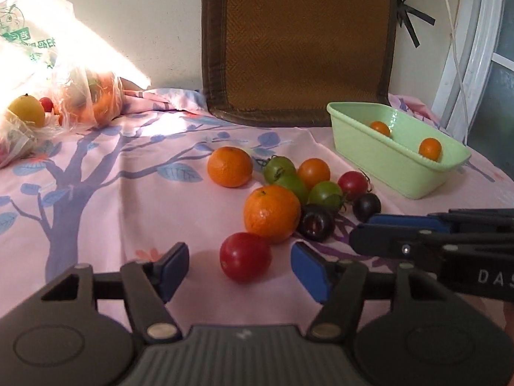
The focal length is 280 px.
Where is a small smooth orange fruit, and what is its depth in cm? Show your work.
Pixel: (230, 167)
Edges: (207, 167), (252, 167)
Apparent size = 252 - 207 = 45 px
Actual size ~ 3.8 cm
Distance = focal length * actual size / apparent size = 280 * 3.8 / 45 = 23.6 cm
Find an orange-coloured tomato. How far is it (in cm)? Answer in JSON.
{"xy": [430, 148], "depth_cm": 30.4}
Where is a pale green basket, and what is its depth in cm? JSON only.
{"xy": [393, 160], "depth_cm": 25.0}
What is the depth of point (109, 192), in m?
0.196
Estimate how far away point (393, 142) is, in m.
0.237
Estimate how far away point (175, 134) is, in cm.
31.3
